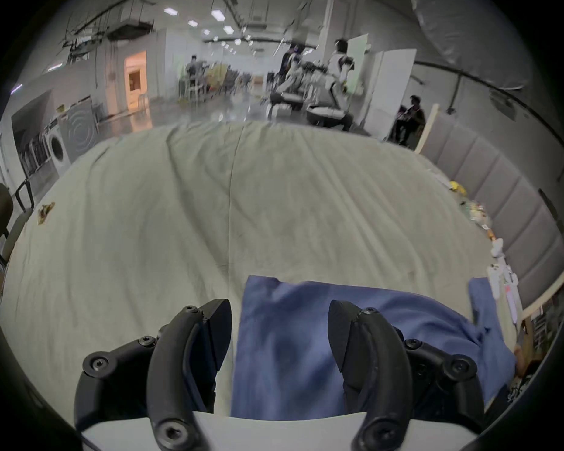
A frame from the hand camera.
What is the distance between the camera and the spot at pixel (176, 165)?
Options: 50 inches | 26 inches | 13 inches
13 inches
Now determine: the spot at pixel (385, 177) or the spot at pixel (163, 261), which is farther from the camera?
Options: the spot at pixel (163, 261) | the spot at pixel (385, 177)
the spot at pixel (385, 177)
Is the spot at pixel (319, 225) or is the spot at pixel (198, 263) the farther one from the camera?
Options: the spot at pixel (319, 225) | the spot at pixel (198, 263)
the spot at pixel (319, 225)
Which is further off, the spot at pixel (215, 236) or the spot at pixel (240, 300)?
Options: the spot at pixel (240, 300) | the spot at pixel (215, 236)
the spot at pixel (215, 236)
Give an estimate of the distance between the spot at pixel (319, 225) and the spot at pixel (176, 165).
Options: 13 inches | 27 inches | 19 inches
13 inches
Estimate the real-world distance between the spot at pixel (385, 177) and the spot at pixel (163, 261).
Options: 22 inches | 7 inches | 41 inches | 12 inches
22 inches
